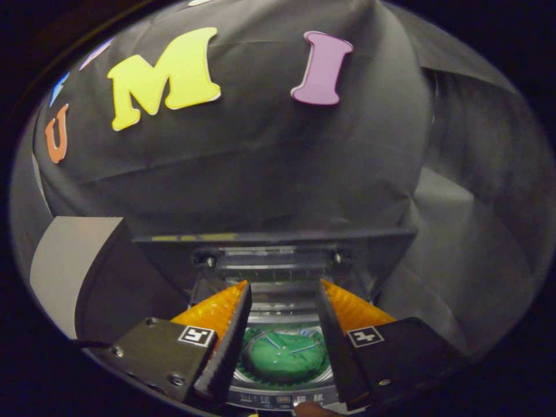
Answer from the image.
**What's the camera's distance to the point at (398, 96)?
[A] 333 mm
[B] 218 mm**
[A]

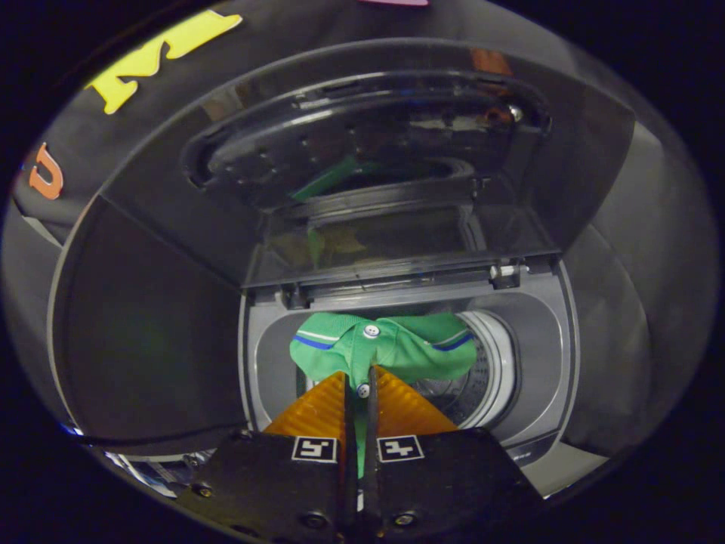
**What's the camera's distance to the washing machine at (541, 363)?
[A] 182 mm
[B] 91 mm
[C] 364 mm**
[A]

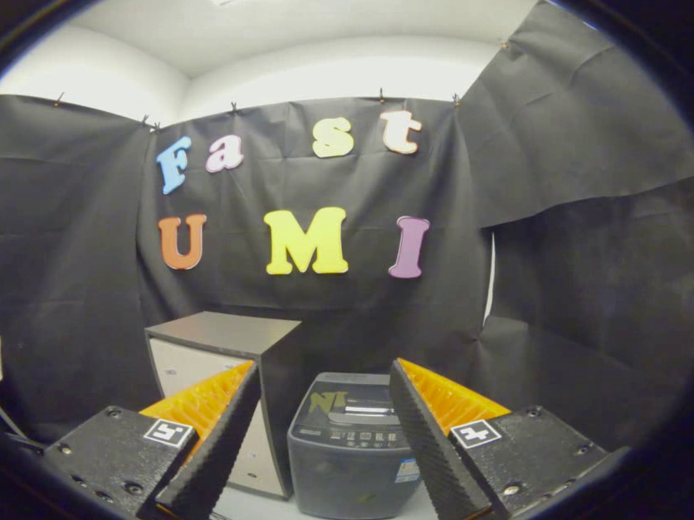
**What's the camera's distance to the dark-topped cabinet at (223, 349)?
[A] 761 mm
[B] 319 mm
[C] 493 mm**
[C]

